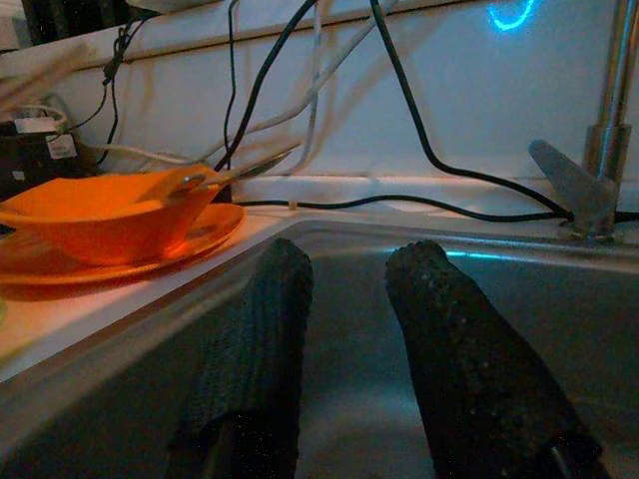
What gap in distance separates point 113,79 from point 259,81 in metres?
0.307

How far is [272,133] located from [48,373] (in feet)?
1.150

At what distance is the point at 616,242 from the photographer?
308 millimetres

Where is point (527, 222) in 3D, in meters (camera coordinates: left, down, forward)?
(-0.192, -0.012, 0.369)

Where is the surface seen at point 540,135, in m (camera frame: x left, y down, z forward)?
(-0.198, -0.090, 0.357)

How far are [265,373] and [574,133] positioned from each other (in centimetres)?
38.0

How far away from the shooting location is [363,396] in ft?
1.218

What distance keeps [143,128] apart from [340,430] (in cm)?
48.4

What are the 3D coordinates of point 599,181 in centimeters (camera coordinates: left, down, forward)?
(-20.0, -3.9, 28.5)

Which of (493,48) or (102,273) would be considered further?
(493,48)

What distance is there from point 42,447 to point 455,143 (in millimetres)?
383

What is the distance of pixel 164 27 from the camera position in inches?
19.12

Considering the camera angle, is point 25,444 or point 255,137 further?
point 255,137

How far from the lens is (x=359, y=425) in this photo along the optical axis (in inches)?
14.26

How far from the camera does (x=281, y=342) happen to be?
67 mm

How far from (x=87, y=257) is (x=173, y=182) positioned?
0.134 meters

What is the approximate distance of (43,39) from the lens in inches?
26.39

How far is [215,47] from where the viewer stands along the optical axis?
1.567 ft

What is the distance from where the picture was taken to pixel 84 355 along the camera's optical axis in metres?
0.220

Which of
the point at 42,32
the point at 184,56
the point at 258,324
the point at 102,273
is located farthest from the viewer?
the point at 42,32

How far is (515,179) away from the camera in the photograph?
1.237 feet

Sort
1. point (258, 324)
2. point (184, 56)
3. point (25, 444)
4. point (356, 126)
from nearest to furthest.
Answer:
point (258, 324) → point (25, 444) → point (356, 126) → point (184, 56)

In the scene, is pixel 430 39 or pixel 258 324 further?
pixel 430 39
